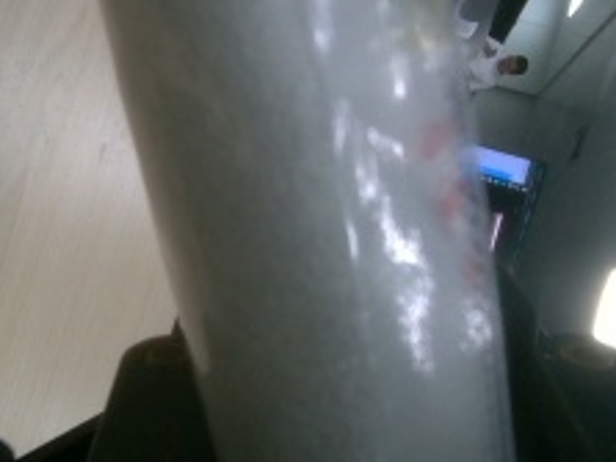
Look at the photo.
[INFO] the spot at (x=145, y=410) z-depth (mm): 68
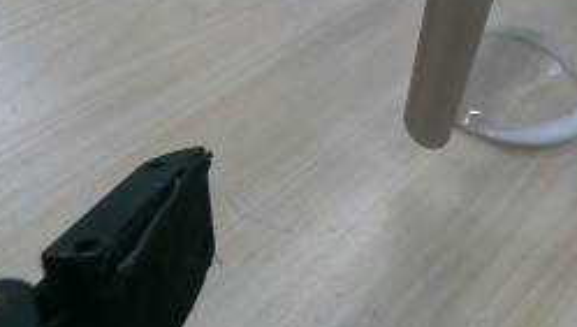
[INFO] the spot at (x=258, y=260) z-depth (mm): 167
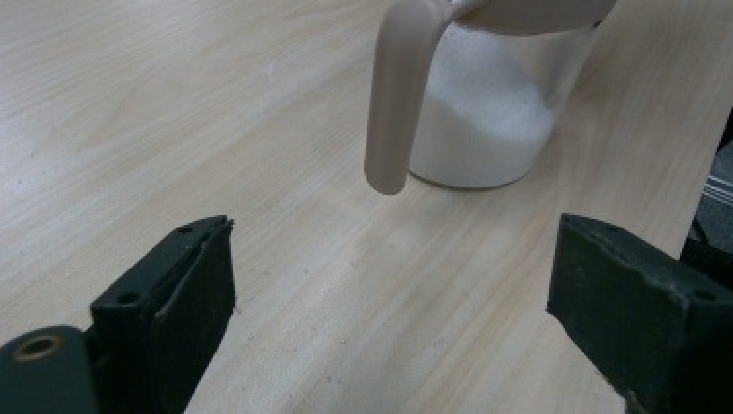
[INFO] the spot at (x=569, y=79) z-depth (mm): 165
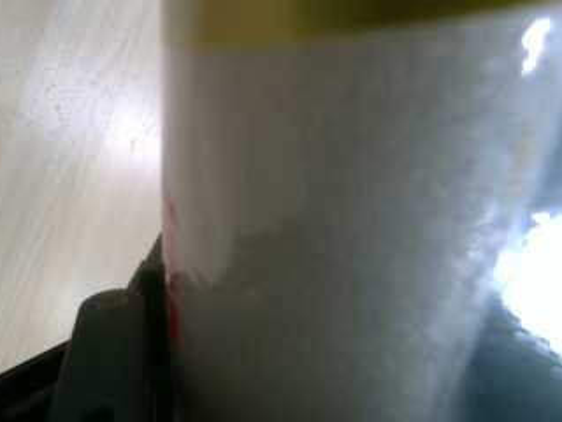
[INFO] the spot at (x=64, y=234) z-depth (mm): 265
